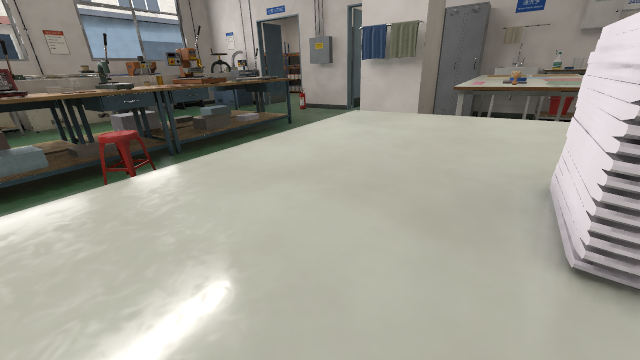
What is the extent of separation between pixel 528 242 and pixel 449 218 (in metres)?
0.089

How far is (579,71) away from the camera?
3765mm

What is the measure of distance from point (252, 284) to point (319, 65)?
22.676 ft

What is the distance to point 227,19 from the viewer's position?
767.0 cm

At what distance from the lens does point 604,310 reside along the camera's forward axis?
0.759 feet

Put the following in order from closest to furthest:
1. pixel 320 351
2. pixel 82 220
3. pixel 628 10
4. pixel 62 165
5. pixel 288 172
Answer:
1. pixel 320 351
2. pixel 82 220
3. pixel 288 172
4. pixel 62 165
5. pixel 628 10

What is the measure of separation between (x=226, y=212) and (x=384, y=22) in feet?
9.327

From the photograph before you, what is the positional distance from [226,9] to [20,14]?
13.830ft

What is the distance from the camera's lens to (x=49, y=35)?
5.460m

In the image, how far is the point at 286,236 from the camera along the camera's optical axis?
34.9 centimetres

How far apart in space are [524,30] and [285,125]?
4182 mm

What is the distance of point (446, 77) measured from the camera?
15.700ft

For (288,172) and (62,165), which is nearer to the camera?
(288,172)

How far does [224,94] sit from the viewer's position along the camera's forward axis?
302.60 inches

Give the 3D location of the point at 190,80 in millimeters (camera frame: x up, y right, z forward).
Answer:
(1329, -1730, 3652)

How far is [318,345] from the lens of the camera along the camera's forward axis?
210 millimetres

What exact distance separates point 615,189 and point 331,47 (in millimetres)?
6672

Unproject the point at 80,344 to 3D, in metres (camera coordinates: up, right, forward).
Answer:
(-0.131, -0.191, 0.218)

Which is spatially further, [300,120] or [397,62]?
[300,120]

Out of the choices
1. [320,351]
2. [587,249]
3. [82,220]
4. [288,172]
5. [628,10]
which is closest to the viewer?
[320,351]

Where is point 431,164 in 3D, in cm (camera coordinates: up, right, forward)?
(3.3, 23.8, 58.2)

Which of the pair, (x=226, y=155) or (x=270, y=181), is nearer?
(x=270, y=181)

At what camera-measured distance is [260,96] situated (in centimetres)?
530.9
